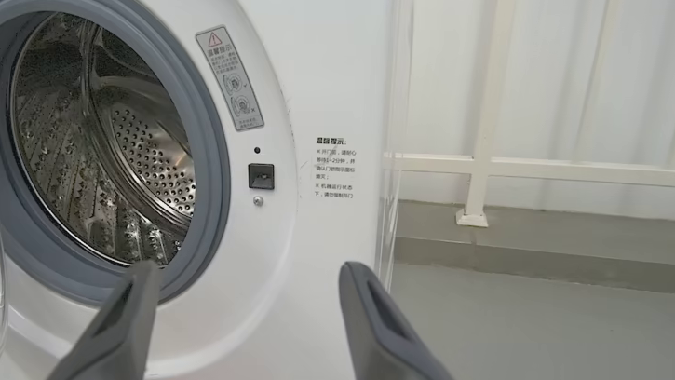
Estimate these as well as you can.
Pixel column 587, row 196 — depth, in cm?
141.5 centimetres
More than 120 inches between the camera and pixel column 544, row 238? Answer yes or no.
no
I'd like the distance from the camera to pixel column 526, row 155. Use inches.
53.7 inches
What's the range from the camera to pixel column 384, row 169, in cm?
36.9 centimetres
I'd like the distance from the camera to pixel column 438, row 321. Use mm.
1028 millimetres
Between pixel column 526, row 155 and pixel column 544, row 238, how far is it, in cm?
23.4 centimetres
